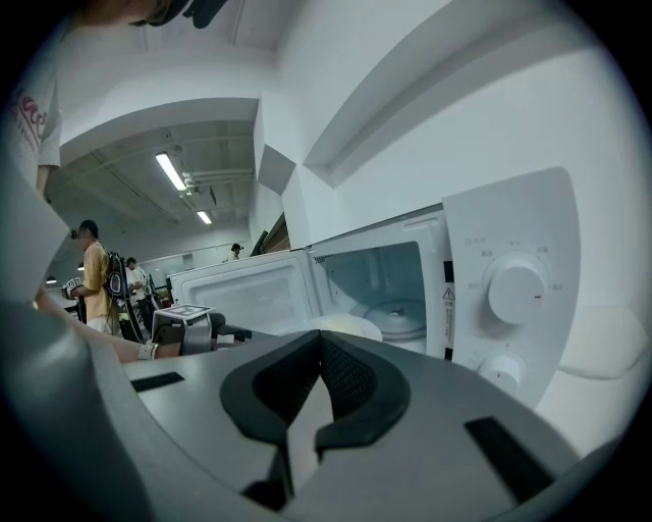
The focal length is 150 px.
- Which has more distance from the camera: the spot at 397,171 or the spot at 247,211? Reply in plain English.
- The spot at 247,211 is further away.
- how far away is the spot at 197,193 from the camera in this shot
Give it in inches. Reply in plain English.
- Close to 113.4 in.
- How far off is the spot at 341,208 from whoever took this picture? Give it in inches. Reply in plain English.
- Approximately 31.9 in.
